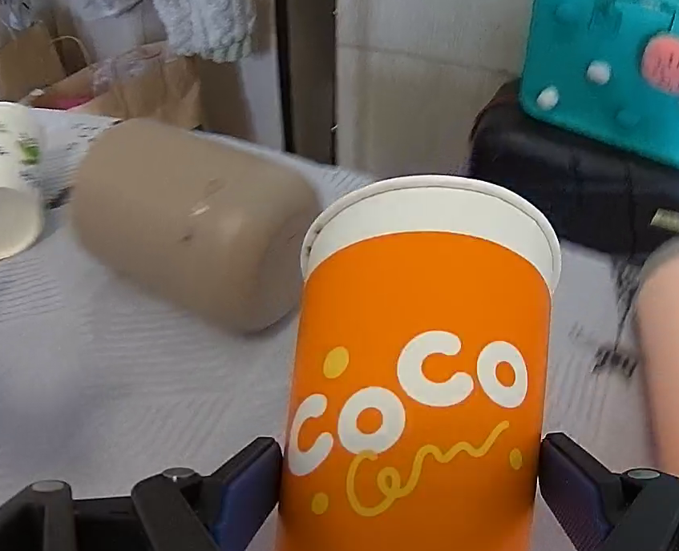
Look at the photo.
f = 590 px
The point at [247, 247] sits two hundred thirty-one millimetres from the camera.
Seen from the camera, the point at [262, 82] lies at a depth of one thousand two hundred six millimetres.
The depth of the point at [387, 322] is one hundred thirty-four millimetres.
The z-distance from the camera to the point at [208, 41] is one thousand eleven millimetres.
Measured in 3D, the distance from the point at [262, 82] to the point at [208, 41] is two hundred eleven millimetres.
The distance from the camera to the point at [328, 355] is one hundred thirty-nine millimetres.
